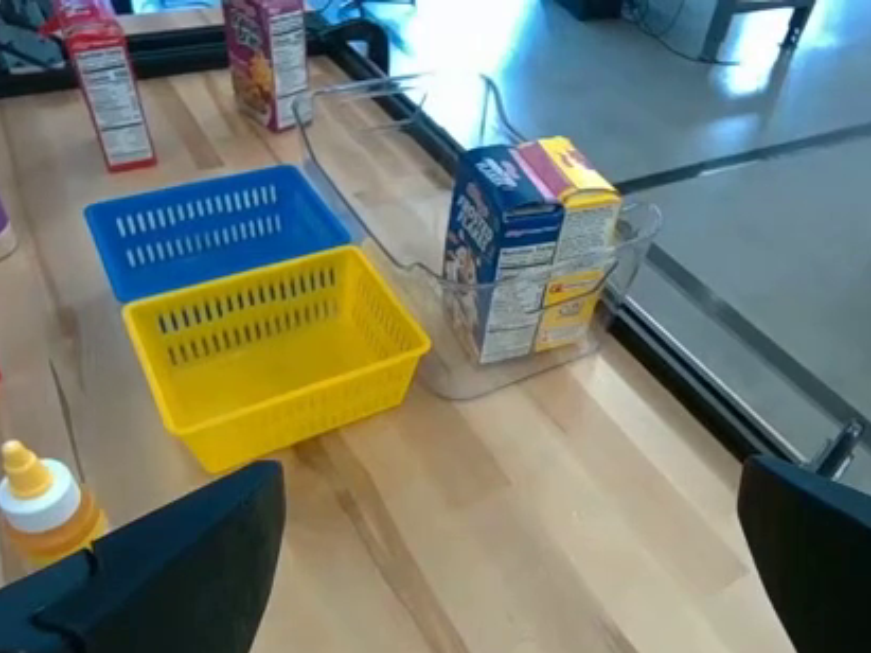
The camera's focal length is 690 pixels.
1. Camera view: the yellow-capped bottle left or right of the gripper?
left
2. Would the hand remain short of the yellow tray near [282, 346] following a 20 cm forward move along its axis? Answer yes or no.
yes
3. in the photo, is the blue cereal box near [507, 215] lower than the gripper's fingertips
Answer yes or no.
no
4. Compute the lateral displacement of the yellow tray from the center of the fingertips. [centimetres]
left by 13.3 cm
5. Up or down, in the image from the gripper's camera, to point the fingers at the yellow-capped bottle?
down
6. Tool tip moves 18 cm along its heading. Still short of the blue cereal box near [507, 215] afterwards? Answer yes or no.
yes
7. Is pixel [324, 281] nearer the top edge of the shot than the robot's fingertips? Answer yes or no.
yes
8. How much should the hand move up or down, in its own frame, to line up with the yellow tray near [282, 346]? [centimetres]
down by 8.7 cm
